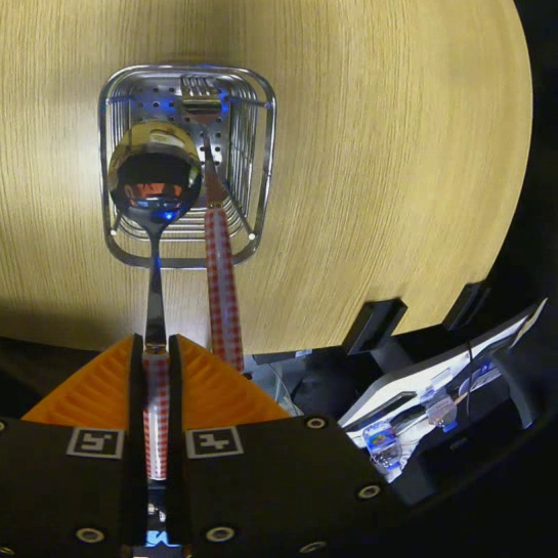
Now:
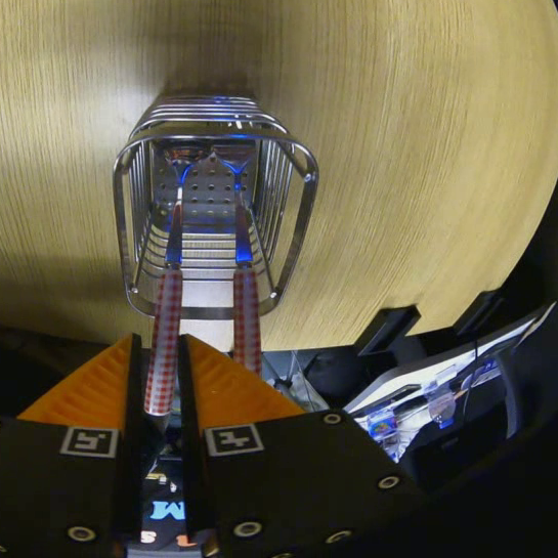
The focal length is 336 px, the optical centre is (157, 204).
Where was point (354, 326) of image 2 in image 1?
[340, 322]
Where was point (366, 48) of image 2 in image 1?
[319, 38]
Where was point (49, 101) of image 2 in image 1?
[40, 88]
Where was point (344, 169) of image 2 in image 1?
[311, 146]
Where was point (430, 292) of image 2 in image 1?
[413, 283]
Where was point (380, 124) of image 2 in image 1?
[339, 105]
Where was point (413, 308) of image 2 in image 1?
[398, 301]
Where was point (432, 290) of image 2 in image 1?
[415, 280]
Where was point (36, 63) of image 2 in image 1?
[31, 54]
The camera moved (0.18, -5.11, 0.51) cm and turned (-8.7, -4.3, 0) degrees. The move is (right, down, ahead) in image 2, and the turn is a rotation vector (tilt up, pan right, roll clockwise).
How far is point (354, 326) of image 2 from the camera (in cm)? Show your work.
Match in image 1: (340, 322)
Lens distortion: too large to triangulate
Depth by eye ≈ 29.2 cm
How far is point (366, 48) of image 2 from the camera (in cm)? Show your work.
Match in image 1: (319, 38)
Lens distortion: too large to triangulate
Depth by eye ≈ 14.9 cm
